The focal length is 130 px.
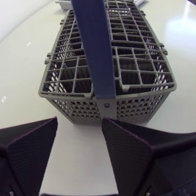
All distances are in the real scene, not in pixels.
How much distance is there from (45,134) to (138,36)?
0.160m

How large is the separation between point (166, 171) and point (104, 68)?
7.6cm

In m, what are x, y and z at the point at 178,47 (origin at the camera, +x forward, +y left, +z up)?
(0.291, -0.233, 0.133)

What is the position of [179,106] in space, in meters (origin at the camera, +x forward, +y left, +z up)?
(0.221, -0.164, -0.020)

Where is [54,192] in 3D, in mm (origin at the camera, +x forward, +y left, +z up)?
(175, 69, -173)

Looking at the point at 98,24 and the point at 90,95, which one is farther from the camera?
the point at 90,95

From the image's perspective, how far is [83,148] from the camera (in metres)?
0.213

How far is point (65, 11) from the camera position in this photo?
1.593 feet

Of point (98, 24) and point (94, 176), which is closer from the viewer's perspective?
point (98, 24)

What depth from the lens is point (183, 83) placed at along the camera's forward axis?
242 mm

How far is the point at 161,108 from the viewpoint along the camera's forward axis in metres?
0.226

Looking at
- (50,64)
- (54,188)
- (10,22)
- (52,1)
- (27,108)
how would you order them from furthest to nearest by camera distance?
(52,1) → (10,22) → (27,108) → (54,188) → (50,64)

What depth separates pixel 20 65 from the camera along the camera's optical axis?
1.132 feet

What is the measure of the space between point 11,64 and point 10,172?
0.436 metres

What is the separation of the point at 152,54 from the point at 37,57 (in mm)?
330

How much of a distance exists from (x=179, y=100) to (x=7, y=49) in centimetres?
61.1

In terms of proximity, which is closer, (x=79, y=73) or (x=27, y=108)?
(x=79, y=73)

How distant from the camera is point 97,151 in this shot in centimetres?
20.7

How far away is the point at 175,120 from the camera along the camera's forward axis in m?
0.210

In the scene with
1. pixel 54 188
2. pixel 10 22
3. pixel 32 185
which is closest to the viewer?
pixel 32 185

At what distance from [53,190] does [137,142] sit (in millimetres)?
213

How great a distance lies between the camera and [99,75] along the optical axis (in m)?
0.097

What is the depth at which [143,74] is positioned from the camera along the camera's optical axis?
135 mm
